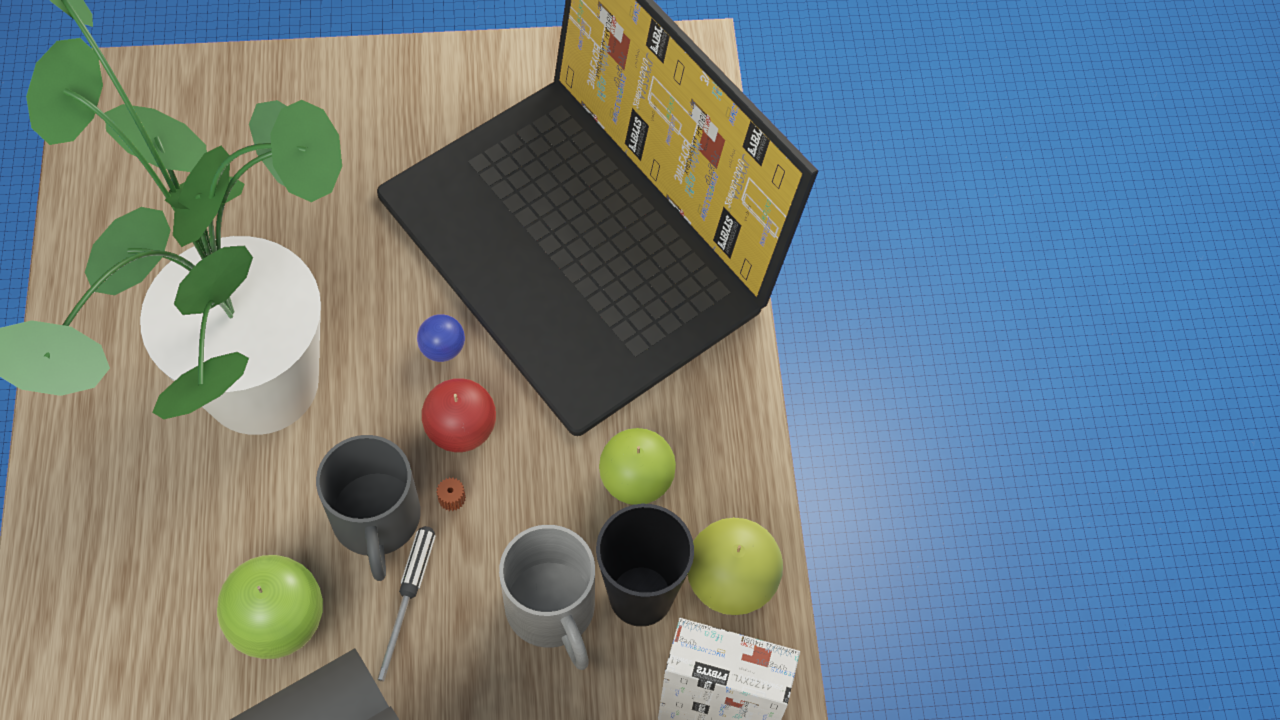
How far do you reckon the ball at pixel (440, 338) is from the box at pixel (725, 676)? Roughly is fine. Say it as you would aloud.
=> forty-two centimetres
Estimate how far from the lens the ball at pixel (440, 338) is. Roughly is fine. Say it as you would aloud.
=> one hundred thirty-eight centimetres
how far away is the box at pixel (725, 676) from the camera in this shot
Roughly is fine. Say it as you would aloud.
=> one hundred thirteen centimetres
